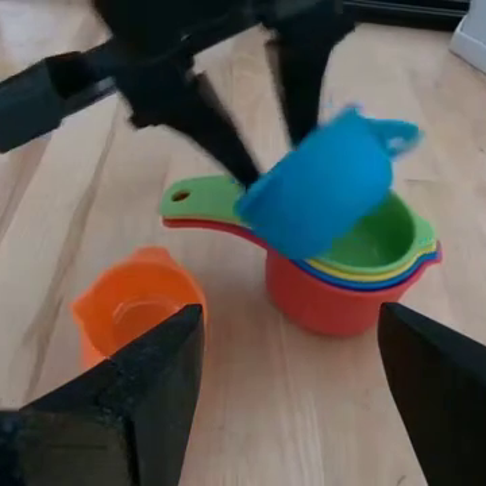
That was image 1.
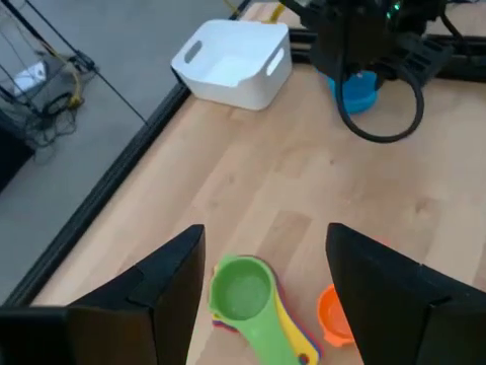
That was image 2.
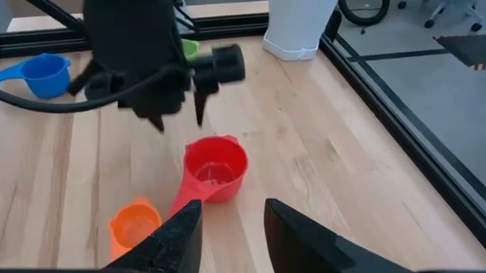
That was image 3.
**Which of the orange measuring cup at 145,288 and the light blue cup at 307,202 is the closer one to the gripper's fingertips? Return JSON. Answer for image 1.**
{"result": "light blue cup"}

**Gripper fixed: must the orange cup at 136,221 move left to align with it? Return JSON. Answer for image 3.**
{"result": false}

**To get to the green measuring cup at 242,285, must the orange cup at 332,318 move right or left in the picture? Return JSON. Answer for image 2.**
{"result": "left"}

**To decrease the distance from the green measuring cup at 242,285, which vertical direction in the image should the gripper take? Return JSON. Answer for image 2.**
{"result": "down"}

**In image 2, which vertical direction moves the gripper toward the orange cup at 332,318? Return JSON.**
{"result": "down"}

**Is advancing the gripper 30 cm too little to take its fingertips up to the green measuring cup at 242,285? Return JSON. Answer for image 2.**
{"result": false}

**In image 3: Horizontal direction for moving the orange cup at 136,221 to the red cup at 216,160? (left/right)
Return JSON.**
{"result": "right"}

